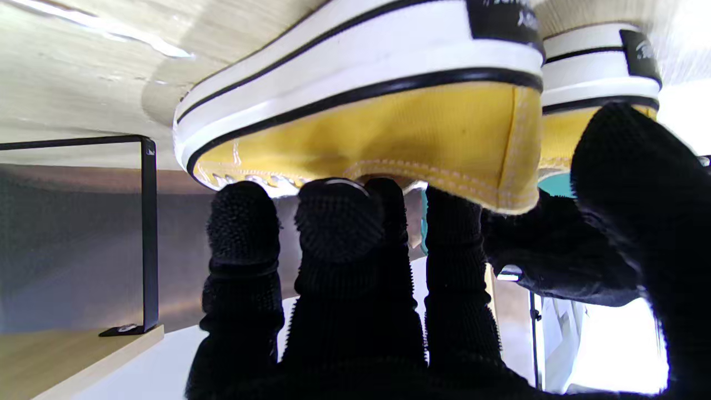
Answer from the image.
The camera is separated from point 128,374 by 0.357 meters.
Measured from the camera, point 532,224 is 0.255 meters away.
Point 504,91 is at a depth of 0.084 meters.
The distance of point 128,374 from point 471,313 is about 0.441 meters.
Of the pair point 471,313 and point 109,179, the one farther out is point 109,179.
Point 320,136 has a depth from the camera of 0.100 meters.
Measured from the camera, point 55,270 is 0.340 meters away.
